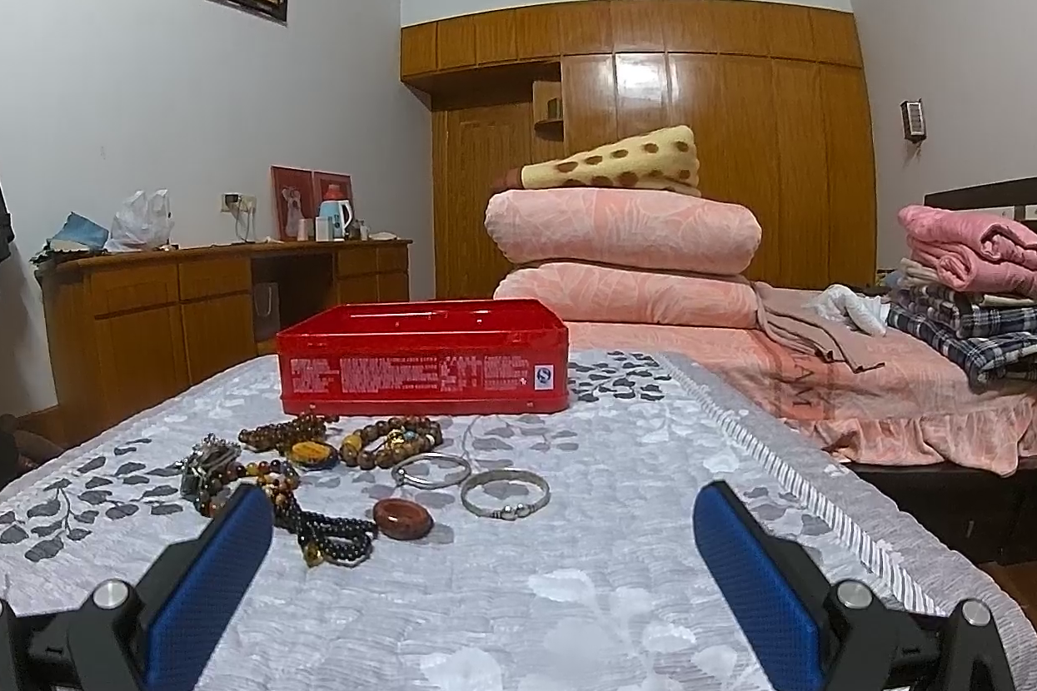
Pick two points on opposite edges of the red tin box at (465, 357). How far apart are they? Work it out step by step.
Physical size ≈ 23.7 cm
Opposite edges: (278, 361), (568, 355)
Apparent size = sqrt((568 - 278)^2 + (361 - 355)^2) = 290 px
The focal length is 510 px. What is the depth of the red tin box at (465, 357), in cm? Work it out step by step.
Depth = focal length * physical size / apparent size = 510 * 23.7 / 290 = 41.7 cm
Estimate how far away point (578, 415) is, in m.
0.404
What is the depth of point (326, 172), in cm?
298.2
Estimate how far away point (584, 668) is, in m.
0.141
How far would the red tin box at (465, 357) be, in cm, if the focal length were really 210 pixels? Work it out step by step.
Depth = focal length * physical size / apparent size = 210 * 23.7 / 290 = 17.2 cm
